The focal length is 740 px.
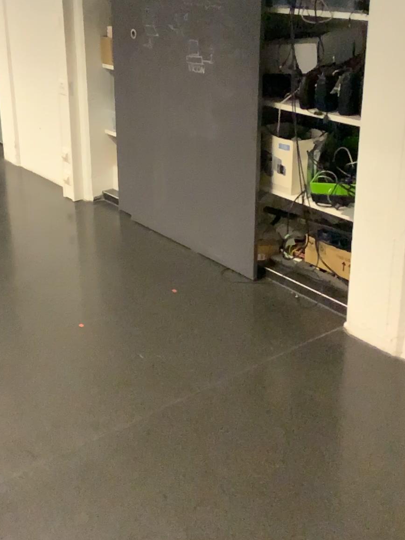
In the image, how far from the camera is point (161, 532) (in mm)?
2058

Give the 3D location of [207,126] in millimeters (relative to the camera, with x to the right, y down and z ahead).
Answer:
(23, -672, 3441)

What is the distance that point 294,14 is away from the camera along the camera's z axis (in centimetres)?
292

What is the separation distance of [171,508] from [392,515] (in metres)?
0.60

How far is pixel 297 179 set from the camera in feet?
10.5

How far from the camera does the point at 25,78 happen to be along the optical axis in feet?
15.7

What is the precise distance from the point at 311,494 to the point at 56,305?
1.49 m

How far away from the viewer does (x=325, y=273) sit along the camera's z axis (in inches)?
130

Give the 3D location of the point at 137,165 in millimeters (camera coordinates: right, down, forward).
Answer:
(-359, -575, 4037)

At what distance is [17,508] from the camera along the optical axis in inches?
83.8

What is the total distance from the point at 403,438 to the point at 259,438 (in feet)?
1.47

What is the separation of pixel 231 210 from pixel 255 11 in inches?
36.6

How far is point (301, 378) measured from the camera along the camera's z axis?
274 cm

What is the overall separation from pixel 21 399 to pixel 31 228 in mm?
1649

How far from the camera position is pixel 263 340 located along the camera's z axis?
3.00 meters

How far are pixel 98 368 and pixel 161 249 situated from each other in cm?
115

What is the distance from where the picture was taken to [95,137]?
434 centimetres

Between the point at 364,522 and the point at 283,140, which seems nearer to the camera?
the point at 364,522

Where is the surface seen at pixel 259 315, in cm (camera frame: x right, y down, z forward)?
(24, 19, 318)
